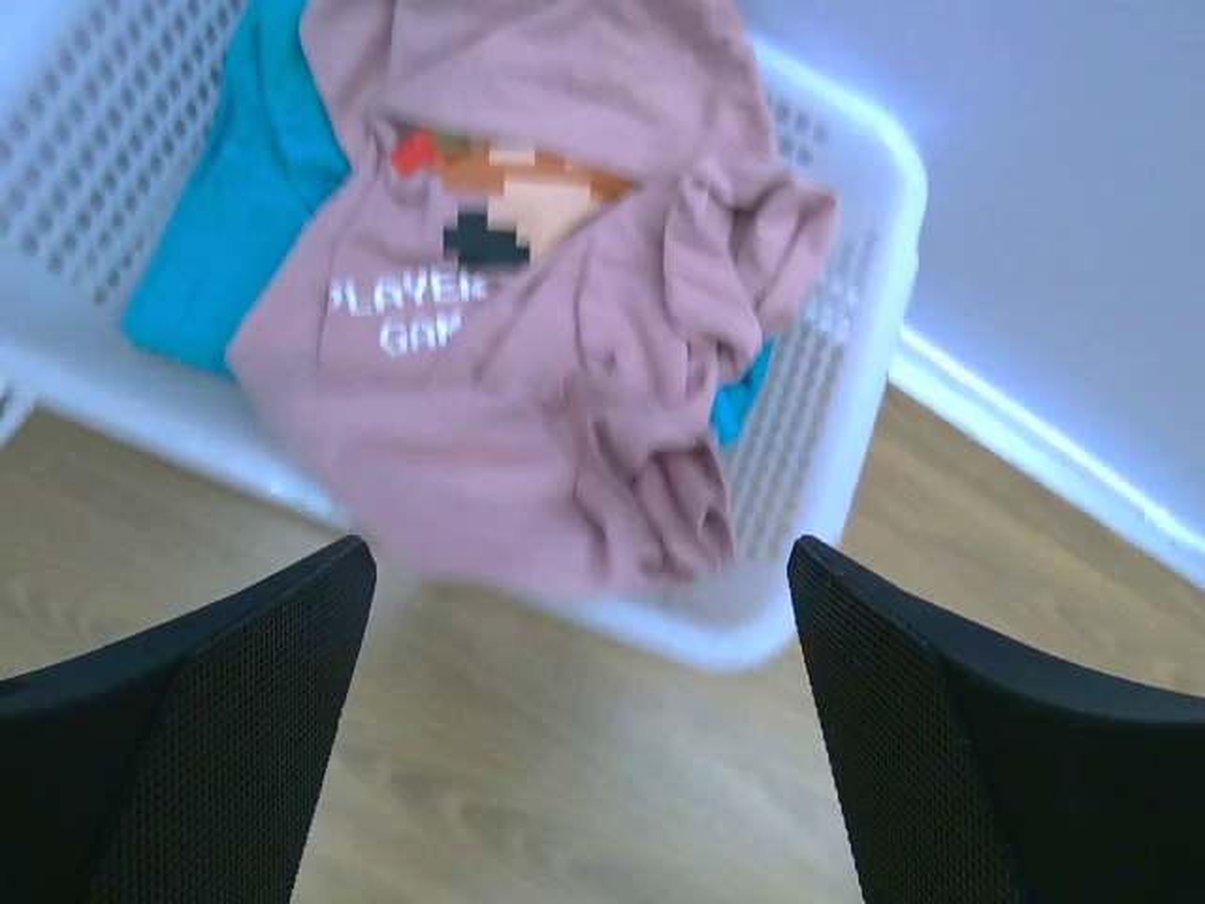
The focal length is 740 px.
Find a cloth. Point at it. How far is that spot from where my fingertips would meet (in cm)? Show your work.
Where the fingertips would meet: pixel (575, 554), depth: about 14.9 cm
Cloth: pixel (270, 164), depth: about 35.2 cm
Forward = object depth - fingertip depth = 35.2 - 14.9 = 20.3 cm
Right of the fingertips: about -15.6 cm
Down from the fingertips: about -16.1 cm
Distance = sqrt(forward^2 + right^2 + down^2) = sqrt(20.3^2 + (-15.6)^2 + (-16.1)^2) = 30.2 cm
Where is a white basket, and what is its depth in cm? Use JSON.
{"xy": [110, 83], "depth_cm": 28.9}
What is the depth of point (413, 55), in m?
0.319
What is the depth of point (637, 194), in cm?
33.5
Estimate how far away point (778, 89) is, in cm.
32.8
